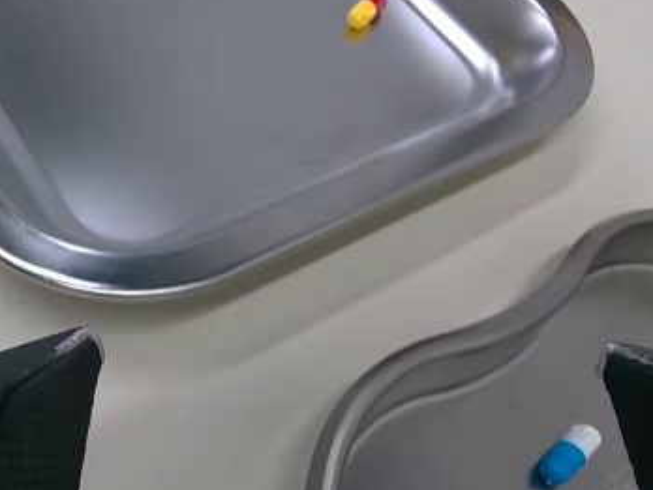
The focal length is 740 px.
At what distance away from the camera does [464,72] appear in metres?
0.264

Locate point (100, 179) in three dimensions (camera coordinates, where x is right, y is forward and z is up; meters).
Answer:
(-0.063, 0.204, 0.018)

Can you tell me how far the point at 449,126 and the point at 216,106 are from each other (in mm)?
76

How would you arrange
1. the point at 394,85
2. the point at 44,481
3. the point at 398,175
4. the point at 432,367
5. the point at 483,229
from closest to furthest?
the point at 44,481
the point at 432,367
the point at 398,175
the point at 483,229
the point at 394,85

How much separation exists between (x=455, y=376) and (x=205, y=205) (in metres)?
0.082

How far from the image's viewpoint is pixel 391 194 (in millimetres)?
191

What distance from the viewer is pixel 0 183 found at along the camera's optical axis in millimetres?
189

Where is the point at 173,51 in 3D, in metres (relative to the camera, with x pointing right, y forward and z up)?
(-0.049, 0.240, 0.062)

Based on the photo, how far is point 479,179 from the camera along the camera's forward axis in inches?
9.30

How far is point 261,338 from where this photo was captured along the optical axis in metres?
0.185

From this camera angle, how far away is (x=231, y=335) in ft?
0.604

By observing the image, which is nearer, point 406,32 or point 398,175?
point 398,175

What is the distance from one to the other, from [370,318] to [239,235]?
0.045 metres

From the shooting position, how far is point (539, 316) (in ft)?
0.589

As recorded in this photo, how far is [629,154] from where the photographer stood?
0.257 metres

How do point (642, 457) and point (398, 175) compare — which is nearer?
point (642, 457)

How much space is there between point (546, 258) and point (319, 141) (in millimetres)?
78

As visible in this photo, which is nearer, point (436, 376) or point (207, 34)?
point (436, 376)

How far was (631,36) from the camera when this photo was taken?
0.982 feet

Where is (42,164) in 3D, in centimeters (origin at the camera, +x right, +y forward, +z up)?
(-7.9, 20.3, 2.2)

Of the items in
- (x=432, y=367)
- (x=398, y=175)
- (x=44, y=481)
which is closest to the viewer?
(x=44, y=481)

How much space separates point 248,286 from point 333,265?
0.082 feet

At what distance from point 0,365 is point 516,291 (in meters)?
0.162
